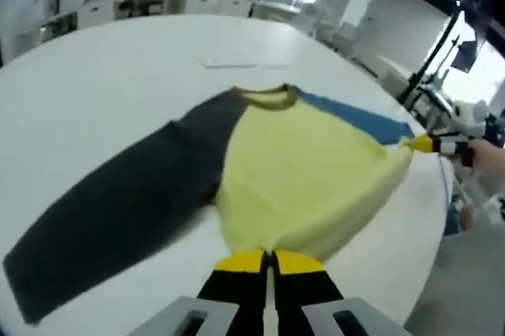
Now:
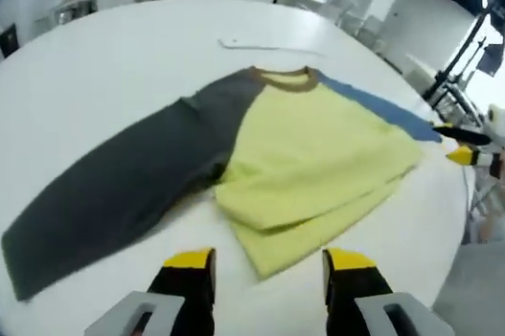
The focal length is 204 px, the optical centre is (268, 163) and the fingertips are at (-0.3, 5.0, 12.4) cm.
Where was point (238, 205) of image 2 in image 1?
[235, 221]
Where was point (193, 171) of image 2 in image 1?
[188, 192]
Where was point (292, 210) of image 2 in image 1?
[285, 222]
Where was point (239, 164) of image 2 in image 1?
[230, 183]
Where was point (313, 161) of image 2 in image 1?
[299, 176]
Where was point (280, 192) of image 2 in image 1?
[271, 207]
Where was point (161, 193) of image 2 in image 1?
[161, 214]
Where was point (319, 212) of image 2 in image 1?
[310, 223]
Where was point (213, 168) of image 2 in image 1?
[206, 189]
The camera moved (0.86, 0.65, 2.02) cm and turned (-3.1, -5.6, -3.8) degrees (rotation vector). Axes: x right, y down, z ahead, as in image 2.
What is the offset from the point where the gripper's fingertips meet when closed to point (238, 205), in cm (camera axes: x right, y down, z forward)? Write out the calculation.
Match in image 1: (235, 221)
Lens distortion: too large to triangulate
Depth ≈ 16.8 cm
Right of the camera = (x - centre x) × depth / focal length = (238 - 268) × 16.8 / 204 = -2.5 cm
Down from the camera = (y - centre y) × depth / focal length = (205 - 163) × 16.8 / 204 = 3.5 cm
Offset = (right, down, depth) - fingertips = (-2.5, 3.5, 16.8) - (-0.3, 5.0, 12.4) = (-2.2, -1.5, 4.4) cm
Between the fingers? no
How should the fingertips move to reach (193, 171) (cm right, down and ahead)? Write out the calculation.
Match in image 1: (188, 192)
Lens distortion: small
Corrected for the turn = (188, 192) rotated by (3.1, 5.6, 3.8) degrees = (209, 176)
Shift in x = 209 - 193 = 16 px
Pixels from centre = 209 - 268 = -59 px
Depth = (focal length × move right - pixels from centre × move ahead) / shift = (204 × 0.86 - (-59) × 2.02) / 16 = (175.44 - (-119.18)) / 16 = 294.62 / 16 = 18.4 cm
Right of the camera ≈ -7.1 cm
Down from the camera ≈ 0.8 cm
Offset = (right, down, depth) - fingertips = (-7.1, 0.8, 18.4) - (-0.3, 5.0, 12.4) = (-6.8, -4.2, 6.0) cm
Between the fingers? no
